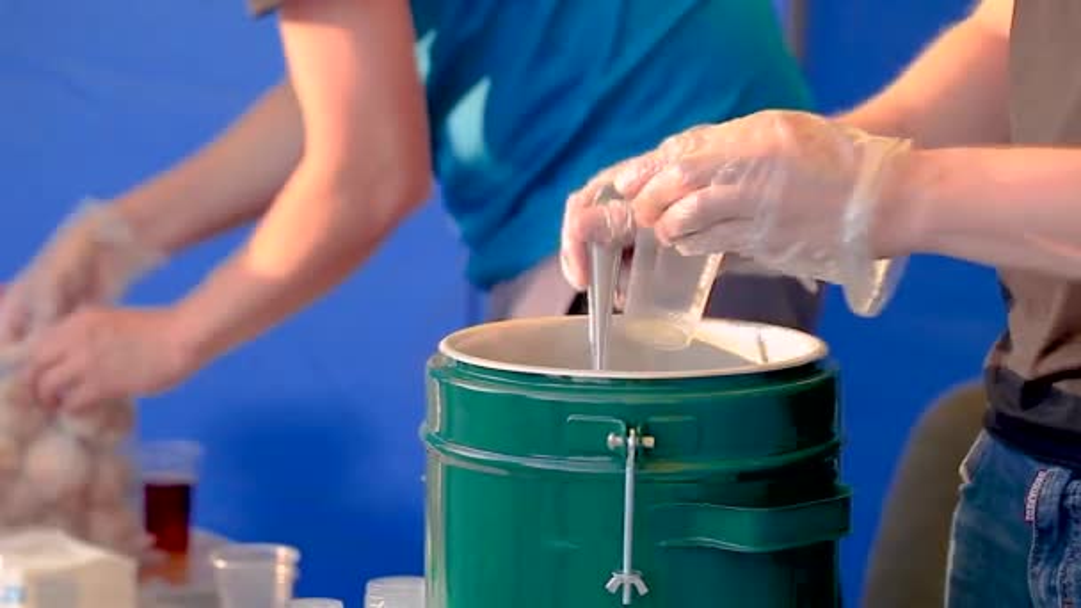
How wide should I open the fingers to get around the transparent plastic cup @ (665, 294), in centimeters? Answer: Just about 6.7 cm.
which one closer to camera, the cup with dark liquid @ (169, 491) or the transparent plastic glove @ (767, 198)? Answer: The transparent plastic glove is the nearer one.
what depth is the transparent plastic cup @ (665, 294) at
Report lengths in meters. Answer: I'd estimate 1.548 m.
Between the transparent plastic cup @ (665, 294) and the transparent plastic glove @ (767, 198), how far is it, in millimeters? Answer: It comes to 165 mm.
